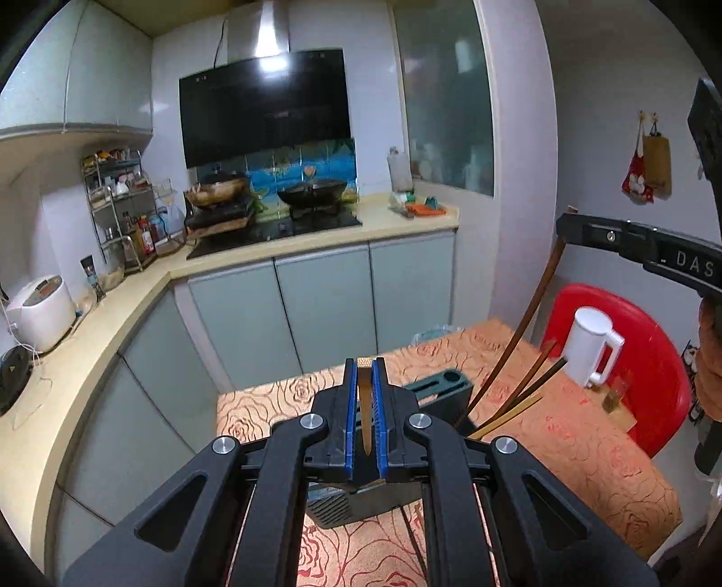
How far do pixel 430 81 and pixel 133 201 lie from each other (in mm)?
1537

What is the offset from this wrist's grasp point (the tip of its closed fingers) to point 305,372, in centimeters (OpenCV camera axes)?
(-25.8, 30.8, 113.3)

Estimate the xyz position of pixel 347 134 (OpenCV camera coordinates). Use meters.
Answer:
(-0.066, -0.824, 1.213)

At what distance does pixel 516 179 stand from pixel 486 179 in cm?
11.2

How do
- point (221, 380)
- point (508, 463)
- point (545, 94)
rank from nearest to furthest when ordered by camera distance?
point (508, 463)
point (545, 94)
point (221, 380)

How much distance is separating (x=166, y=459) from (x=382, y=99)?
1.86 m

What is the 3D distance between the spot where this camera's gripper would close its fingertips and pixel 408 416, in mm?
51

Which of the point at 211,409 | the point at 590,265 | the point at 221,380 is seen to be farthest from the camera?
the point at 590,265

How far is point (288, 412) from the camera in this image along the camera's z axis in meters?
0.45

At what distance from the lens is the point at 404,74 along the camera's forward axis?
44.83 inches

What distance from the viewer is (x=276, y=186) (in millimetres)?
1352

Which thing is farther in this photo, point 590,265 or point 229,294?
point 590,265

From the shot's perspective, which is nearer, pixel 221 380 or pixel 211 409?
pixel 211 409

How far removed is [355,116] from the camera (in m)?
1.26

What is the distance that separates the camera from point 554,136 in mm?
699

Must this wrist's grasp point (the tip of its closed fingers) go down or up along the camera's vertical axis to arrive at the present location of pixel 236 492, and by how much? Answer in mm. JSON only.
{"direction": "down", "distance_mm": 17}

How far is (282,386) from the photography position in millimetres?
504

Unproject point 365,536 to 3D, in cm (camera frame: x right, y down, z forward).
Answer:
(0.6, 29.5, 25.4)

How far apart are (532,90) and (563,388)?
924 millimetres

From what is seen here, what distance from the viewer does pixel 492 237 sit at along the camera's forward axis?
2.907 feet

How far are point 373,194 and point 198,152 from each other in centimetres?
98.5

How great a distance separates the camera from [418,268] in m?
1.15

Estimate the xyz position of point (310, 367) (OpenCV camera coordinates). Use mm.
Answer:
(-235, 316, 1259)

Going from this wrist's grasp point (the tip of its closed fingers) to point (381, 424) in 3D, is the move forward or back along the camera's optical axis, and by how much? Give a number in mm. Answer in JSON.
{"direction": "back", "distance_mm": 50}

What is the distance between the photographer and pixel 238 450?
0.07 metres

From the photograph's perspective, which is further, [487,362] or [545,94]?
[545,94]

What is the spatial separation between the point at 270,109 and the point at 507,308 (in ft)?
4.57
